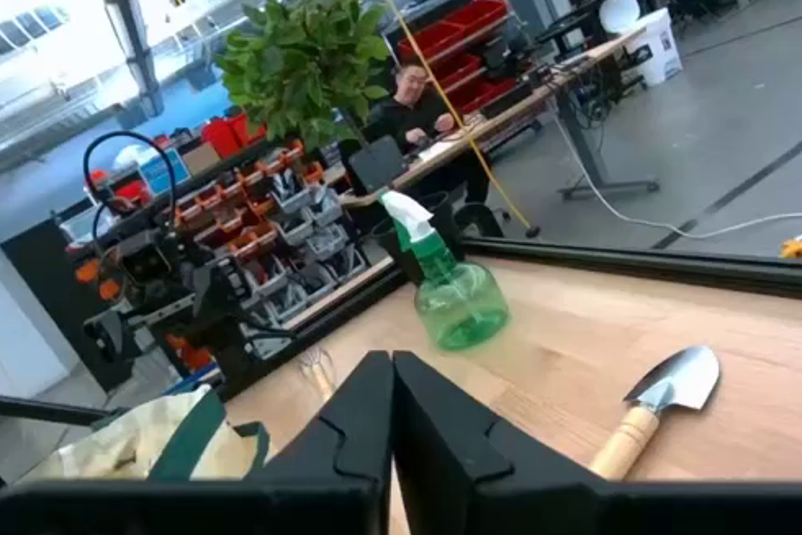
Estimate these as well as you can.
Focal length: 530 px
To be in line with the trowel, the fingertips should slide 20.4cm right.
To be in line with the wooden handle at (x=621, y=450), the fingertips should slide 15.2cm right.
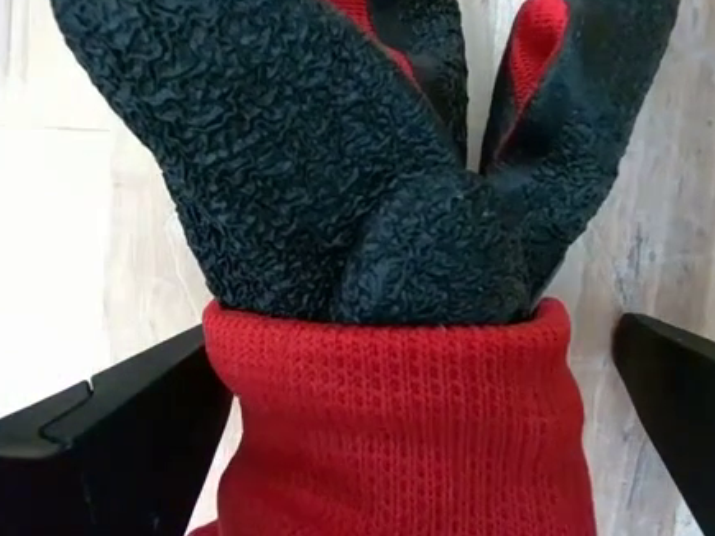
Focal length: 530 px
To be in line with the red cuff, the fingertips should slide 0.6cm left.
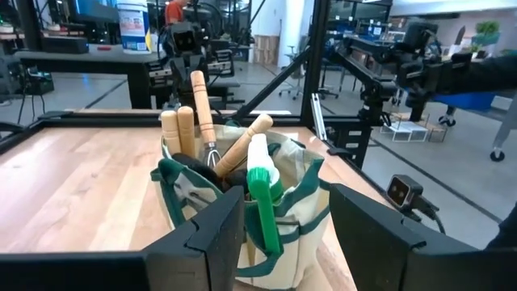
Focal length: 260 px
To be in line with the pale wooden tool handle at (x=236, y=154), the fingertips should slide 3.7cm left.
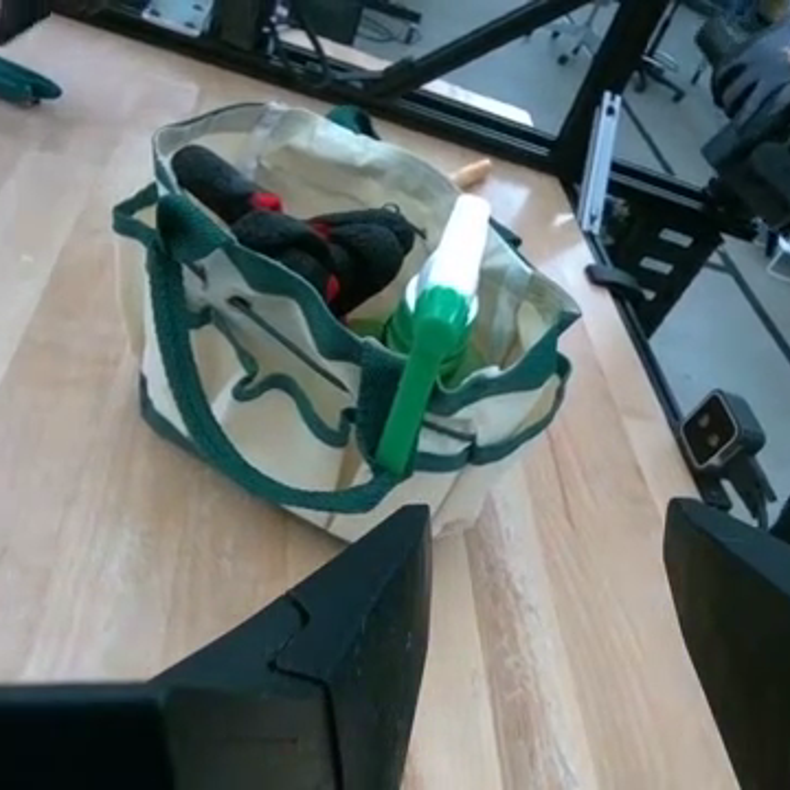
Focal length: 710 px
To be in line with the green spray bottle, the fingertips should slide 2.4cm left.
